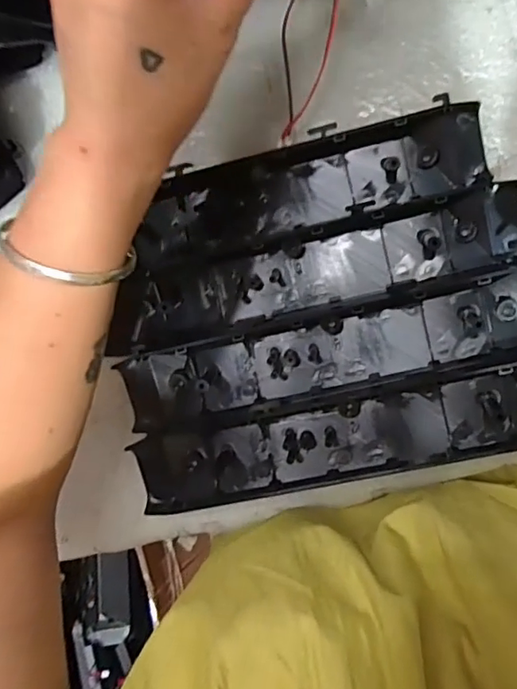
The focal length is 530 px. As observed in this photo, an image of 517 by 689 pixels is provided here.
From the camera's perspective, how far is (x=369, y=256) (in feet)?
1.07

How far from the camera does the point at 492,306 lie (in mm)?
308

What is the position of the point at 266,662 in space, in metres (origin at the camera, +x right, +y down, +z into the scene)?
(0.004, 0.111, 0.194)

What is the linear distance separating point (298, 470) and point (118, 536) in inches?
5.10

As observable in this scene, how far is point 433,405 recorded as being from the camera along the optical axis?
0.32 meters

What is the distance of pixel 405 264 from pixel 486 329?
63 mm

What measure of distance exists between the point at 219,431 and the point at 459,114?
0.25m

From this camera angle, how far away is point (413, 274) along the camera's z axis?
0.32 meters

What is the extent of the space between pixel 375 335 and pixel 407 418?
54mm

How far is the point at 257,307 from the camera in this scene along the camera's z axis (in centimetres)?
34.5

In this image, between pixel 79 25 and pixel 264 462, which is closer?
pixel 79 25

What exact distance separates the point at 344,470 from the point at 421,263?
0.14 meters

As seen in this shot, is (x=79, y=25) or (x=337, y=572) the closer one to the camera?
(x=79, y=25)

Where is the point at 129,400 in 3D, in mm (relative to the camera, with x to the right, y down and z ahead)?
(-83, 36, 365)

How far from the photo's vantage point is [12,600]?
0.795ft

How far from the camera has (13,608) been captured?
0.786 feet

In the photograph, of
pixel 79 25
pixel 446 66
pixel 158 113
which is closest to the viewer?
pixel 79 25

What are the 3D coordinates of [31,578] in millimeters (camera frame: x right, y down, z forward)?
(-99, 103, 256)

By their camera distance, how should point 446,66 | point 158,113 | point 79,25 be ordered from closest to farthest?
point 79,25
point 158,113
point 446,66

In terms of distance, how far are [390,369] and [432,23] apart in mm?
219

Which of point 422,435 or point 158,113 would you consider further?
point 422,435

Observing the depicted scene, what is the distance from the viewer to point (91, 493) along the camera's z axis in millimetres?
374

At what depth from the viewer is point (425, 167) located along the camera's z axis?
1.034 ft
